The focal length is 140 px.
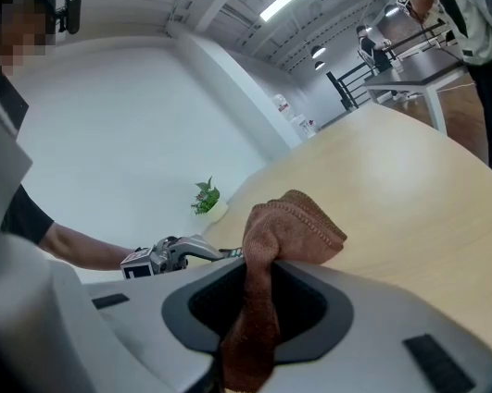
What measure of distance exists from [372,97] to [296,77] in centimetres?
438.8

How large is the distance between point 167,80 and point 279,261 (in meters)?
1.540

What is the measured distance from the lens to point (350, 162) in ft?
0.971

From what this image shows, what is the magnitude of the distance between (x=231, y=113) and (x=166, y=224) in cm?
125.5

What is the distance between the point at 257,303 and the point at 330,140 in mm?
622

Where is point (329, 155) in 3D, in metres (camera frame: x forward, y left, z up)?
(0.407, -0.281, 0.136)

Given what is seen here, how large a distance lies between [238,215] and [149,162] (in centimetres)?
61.4

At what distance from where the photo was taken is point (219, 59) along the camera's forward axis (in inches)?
43.40

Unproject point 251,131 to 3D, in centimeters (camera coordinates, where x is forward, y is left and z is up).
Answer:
(141.1, -5.1, 70.3)

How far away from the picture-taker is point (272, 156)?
1.497 metres

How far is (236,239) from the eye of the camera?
1.440 feet

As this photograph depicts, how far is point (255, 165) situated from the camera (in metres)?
1.316

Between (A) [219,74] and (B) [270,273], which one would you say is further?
(A) [219,74]

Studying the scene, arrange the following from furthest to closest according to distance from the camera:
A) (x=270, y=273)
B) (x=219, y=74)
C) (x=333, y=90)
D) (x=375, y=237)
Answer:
1. (x=333, y=90)
2. (x=219, y=74)
3. (x=375, y=237)
4. (x=270, y=273)

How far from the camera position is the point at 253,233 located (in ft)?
0.354

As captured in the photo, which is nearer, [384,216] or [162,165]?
[384,216]

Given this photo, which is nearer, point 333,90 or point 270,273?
point 270,273

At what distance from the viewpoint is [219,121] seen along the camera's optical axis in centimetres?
118.4

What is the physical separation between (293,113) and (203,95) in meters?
1.341

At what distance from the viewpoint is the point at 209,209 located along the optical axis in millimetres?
751

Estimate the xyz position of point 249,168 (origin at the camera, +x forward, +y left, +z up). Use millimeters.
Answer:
(1247, -32, 253)

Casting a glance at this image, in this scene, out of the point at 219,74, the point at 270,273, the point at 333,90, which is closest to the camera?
the point at 270,273

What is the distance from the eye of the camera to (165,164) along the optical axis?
78.5 centimetres
